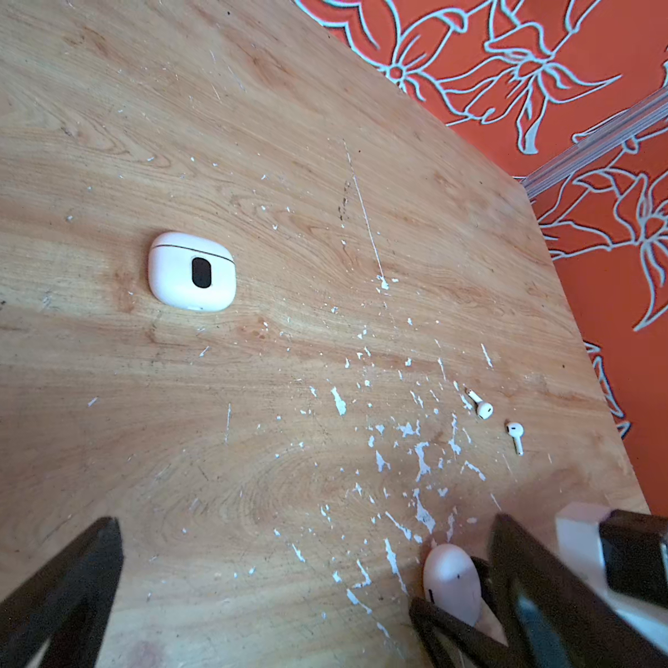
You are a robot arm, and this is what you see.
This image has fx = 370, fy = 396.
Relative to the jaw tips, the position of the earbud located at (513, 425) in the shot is higher.
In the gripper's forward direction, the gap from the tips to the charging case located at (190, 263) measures 155 mm.
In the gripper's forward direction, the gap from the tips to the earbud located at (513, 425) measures 258 mm.
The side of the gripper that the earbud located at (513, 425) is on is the right.
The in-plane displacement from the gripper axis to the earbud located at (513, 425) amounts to 238 mm to the right and 194 mm down.
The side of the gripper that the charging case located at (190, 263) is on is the left.
